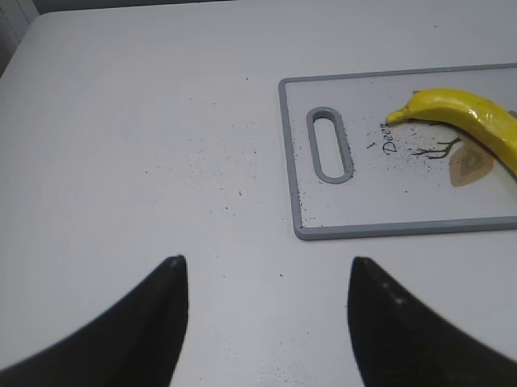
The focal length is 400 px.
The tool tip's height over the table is 22 cm.
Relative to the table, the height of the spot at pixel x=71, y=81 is 0 cm.
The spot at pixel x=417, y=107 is 3 cm above the table.
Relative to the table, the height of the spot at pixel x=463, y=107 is 4 cm.
